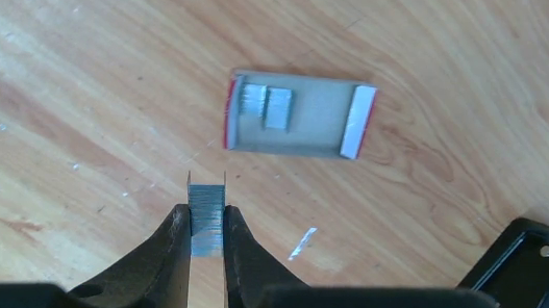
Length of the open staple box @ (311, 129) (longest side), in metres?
0.070 m

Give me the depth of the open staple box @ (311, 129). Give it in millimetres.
201 mm

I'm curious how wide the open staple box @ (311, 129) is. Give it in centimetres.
4.1 cm

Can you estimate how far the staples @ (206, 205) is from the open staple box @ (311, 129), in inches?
3.2 in

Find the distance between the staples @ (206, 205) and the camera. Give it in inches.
5.8 in

